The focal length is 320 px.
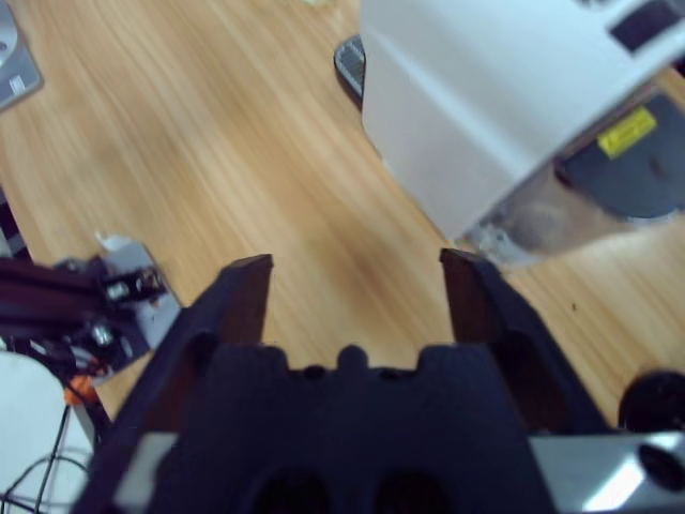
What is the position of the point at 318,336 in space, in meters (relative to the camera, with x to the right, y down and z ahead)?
(-0.034, 0.065, 0.321)

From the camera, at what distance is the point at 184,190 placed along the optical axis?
0.35 metres

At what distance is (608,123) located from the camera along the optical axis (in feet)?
0.62

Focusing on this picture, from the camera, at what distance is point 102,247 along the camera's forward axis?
0.33 m

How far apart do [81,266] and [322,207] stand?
238 mm

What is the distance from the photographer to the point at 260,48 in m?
0.39

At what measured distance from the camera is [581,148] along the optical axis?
18.5cm

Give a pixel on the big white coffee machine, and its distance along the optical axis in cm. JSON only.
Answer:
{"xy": [503, 96], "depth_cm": 18.5}

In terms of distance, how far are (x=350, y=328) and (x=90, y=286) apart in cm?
23.4

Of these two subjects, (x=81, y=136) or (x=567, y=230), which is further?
(x=81, y=136)

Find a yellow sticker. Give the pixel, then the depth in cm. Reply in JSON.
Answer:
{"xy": [626, 131], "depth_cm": 18.9}

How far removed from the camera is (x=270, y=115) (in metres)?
0.37

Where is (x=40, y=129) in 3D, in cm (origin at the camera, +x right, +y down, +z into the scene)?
(-36.6, -16.9, 36.0)

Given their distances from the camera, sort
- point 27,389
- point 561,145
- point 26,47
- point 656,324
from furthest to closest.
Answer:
point 26,47
point 656,324
point 27,389
point 561,145

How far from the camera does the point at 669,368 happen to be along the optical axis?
0.32m

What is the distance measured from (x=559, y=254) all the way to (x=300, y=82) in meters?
0.34

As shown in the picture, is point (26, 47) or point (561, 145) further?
point (26, 47)

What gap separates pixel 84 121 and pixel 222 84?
0.543ft

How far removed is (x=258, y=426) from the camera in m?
0.05
